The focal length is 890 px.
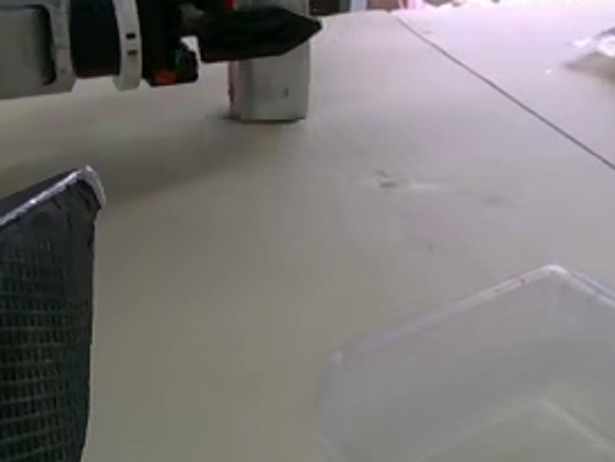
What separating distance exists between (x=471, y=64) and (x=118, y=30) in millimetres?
283

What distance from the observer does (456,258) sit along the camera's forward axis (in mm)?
385

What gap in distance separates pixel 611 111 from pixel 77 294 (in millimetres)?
509

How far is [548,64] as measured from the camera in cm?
63.0

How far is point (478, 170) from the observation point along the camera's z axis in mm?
475

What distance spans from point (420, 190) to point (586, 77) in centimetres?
21.9

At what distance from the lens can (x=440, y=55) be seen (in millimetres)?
653

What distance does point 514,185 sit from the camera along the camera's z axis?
45.9cm

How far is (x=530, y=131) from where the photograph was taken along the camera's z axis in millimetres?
524

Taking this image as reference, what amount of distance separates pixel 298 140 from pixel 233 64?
0.210 ft

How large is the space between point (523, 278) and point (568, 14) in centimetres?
45.7

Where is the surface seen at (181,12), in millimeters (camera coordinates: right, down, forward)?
(-67, -117, 468)

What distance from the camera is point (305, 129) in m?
0.509

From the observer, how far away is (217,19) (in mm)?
478

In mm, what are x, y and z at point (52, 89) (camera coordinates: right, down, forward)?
(-130, -73, 449)

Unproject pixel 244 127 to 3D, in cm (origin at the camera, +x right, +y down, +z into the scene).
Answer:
(-3.5, -5.9, 50.5)

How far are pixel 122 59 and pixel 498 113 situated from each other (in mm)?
236

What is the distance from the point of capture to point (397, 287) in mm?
360
